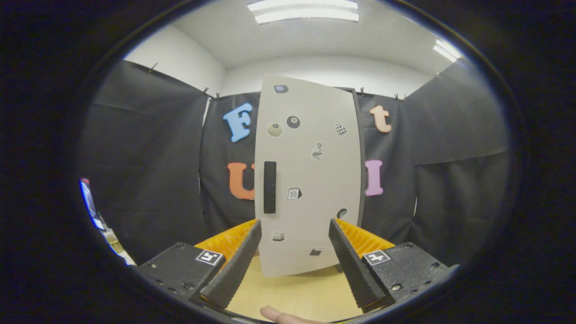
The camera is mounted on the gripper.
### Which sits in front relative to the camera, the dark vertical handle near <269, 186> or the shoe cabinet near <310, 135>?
the dark vertical handle

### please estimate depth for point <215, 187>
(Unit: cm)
100.1 cm

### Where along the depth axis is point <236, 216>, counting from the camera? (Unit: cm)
98.9 cm

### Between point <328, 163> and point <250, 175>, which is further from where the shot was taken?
point <250, 175>

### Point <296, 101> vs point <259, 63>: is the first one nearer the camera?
yes

